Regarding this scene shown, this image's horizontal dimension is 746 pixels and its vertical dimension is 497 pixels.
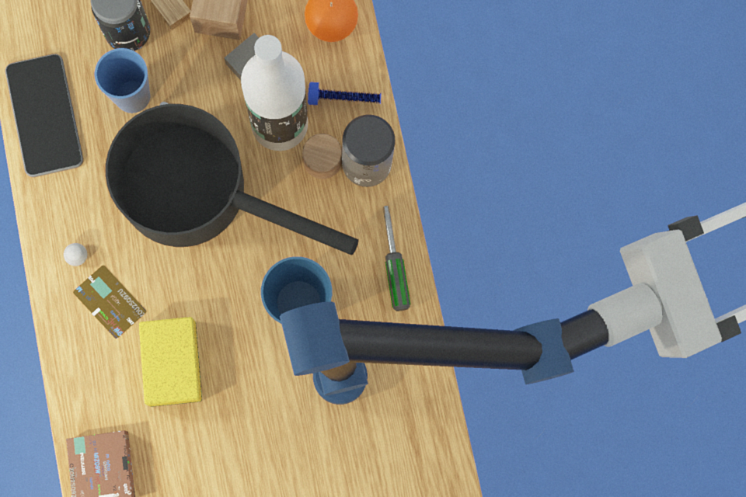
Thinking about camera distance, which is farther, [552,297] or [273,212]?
[552,297]

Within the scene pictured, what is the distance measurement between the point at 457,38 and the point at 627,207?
49.6 cm

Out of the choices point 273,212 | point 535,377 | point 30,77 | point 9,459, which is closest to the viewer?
point 535,377

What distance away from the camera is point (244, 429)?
168.5 centimetres

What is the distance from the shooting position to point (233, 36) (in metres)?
1.77

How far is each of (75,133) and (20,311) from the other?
95.4 centimetres

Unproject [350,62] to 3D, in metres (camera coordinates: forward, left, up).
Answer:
(1.781, 0.030, 0.252)

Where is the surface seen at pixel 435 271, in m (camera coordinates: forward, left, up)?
(2.642, -0.126, -0.046)

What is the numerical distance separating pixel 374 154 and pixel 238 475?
0.44m

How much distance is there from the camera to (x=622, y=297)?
1.40 meters

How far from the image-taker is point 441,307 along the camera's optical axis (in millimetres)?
2628

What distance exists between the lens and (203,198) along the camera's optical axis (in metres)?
1.74

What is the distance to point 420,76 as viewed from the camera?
2.72m

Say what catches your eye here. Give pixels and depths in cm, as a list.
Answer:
- card (109, 301): 171.1 cm
- cup (294, 286): 171.8 cm

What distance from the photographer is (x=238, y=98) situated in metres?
1.77

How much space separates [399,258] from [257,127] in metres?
0.25

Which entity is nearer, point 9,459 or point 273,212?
point 273,212

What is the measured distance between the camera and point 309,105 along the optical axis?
176.9cm
